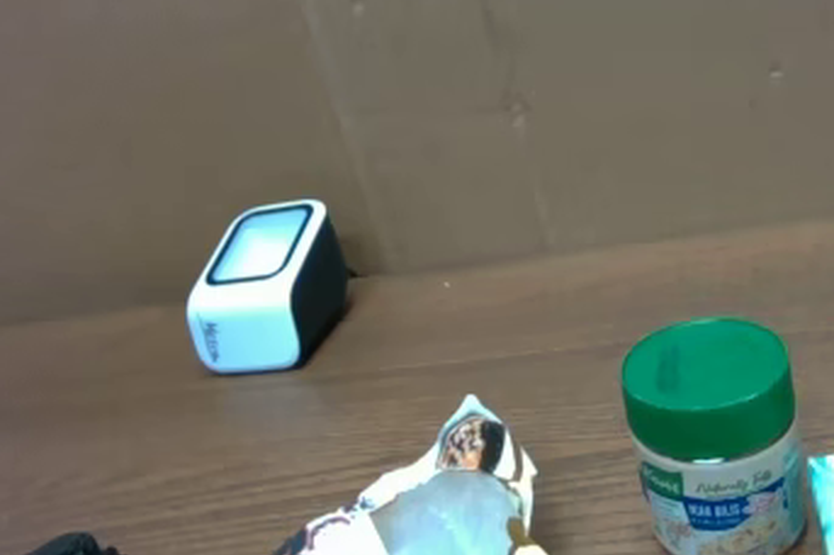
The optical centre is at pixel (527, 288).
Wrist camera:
What is the camera-relative position of the green lid, in millimetres, with the axes x right, y down, z forward?

(68, 32, 300)

